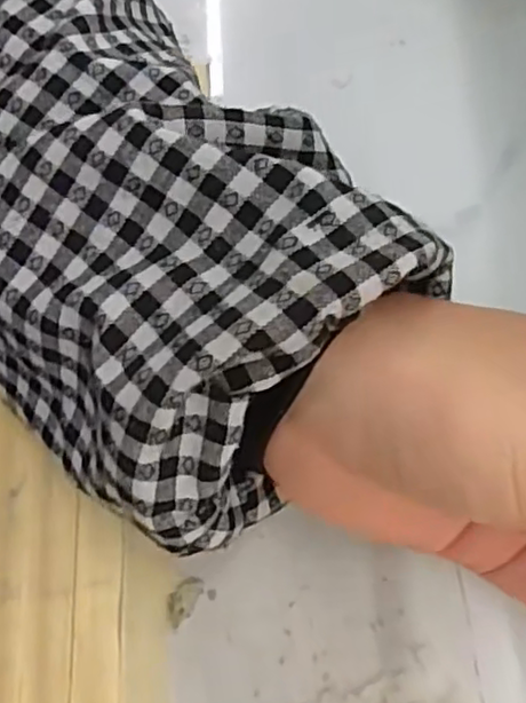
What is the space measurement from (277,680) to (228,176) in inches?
5.52

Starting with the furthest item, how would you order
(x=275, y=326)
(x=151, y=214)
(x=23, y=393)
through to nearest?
(x=23, y=393)
(x=151, y=214)
(x=275, y=326)

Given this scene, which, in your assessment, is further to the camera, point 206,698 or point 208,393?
point 206,698

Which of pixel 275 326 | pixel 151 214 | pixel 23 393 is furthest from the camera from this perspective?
pixel 23 393

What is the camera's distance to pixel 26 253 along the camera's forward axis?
0.174m

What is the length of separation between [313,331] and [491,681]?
13.1cm

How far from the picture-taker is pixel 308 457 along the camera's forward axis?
0.170 meters

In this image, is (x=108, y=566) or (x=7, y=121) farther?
(x=108, y=566)

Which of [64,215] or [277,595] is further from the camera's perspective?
[277,595]

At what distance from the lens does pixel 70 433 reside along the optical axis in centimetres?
18.5

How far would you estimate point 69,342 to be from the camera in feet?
0.558

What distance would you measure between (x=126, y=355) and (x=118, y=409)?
0.012 metres

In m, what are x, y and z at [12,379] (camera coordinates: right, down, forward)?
(-0.069, 0.007, 0.202)

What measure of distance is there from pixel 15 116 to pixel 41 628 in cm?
13.6

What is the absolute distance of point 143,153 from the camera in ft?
0.518

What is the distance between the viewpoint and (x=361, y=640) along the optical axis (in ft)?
0.708

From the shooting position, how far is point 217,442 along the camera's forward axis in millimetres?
154

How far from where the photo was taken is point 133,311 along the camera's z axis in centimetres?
15.6

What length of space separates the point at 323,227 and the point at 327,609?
120mm

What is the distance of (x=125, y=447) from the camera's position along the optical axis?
0.152 meters

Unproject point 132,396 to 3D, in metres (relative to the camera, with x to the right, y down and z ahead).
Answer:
(-0.026, 0.009, 0.148)

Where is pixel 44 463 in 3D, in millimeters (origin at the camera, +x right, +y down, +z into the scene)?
(-64, 32, 215)

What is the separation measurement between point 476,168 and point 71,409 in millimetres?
167
